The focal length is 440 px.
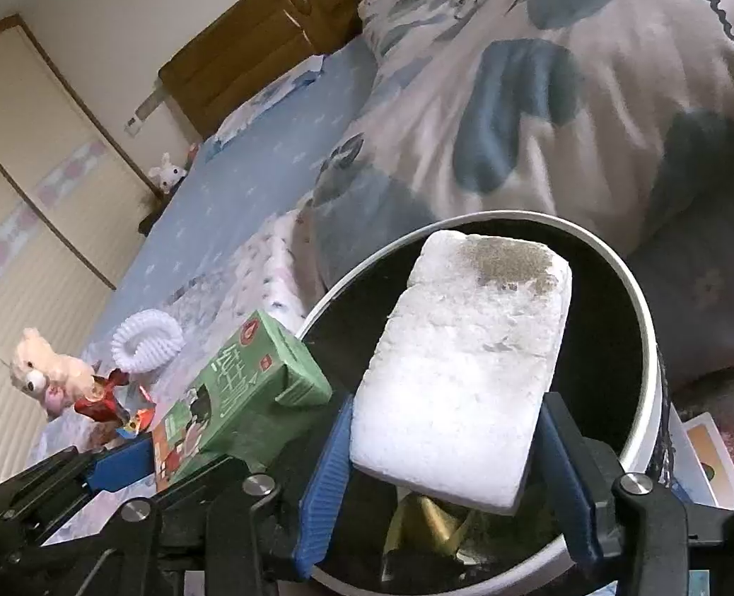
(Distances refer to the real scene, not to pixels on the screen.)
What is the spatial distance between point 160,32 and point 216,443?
2598mm

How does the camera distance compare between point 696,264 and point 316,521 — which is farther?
point 696,264

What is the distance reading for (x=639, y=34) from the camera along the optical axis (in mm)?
214

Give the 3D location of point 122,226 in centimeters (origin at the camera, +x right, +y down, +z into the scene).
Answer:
(-145.3, -39.8, 225.0)

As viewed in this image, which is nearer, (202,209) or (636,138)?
(636,138)

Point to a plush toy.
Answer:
(44, 369)

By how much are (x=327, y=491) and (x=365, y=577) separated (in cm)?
10.0

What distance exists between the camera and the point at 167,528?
0.070 meters

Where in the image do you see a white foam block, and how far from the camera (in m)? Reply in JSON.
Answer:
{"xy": [469, 361], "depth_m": 0.110}

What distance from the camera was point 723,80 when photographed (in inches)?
7.19

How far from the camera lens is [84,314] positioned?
182.0cm

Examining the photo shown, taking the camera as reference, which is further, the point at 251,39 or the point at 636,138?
the point at 251,39

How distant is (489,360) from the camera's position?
4.26 inches

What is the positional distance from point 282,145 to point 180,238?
0.395m

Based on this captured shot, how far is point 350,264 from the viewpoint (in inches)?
13.38

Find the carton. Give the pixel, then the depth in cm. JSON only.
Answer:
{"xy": [242, 397], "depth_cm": 15.3}

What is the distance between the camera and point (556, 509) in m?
0.080

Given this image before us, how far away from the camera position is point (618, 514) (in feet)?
0.211

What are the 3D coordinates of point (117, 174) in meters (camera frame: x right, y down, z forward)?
(-1.588, -0.732, 2.318)

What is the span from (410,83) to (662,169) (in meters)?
0.280
